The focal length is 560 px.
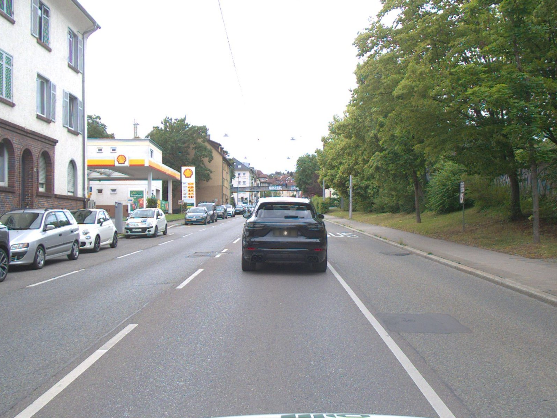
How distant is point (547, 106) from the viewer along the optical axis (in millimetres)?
17840

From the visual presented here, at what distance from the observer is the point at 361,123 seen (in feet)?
139

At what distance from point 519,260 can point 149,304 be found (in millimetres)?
9614

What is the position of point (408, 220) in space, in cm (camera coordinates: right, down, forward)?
(815, 67, 3492)

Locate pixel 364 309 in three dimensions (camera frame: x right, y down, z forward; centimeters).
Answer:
(129, 144, 842)

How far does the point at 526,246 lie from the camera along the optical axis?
52.8 feet

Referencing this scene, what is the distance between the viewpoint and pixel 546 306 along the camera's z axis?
8650 mm

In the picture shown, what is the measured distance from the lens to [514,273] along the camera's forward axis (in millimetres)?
11615

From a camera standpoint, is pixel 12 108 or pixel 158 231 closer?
pixel 12 108

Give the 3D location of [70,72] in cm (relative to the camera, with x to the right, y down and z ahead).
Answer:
(-1031, -645, 2819)

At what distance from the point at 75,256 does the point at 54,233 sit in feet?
5.66

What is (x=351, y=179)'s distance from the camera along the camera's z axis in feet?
170

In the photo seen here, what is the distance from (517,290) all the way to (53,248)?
1177cm

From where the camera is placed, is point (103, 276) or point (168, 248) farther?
point (168, 248)

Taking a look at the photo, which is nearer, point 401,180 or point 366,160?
point 401,180

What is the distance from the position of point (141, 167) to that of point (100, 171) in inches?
305

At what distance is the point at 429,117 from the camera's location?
24.2 meters

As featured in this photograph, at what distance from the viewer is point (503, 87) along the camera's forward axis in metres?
16.8

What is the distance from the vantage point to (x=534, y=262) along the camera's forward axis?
1338 cm

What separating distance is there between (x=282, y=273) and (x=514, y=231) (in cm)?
1142

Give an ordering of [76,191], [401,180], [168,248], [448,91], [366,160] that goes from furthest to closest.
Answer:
[366,160], [401,180], [76,191], [168,248], [448,91]

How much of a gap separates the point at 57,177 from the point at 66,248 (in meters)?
11.2

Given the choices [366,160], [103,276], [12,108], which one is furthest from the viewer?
[366,160]
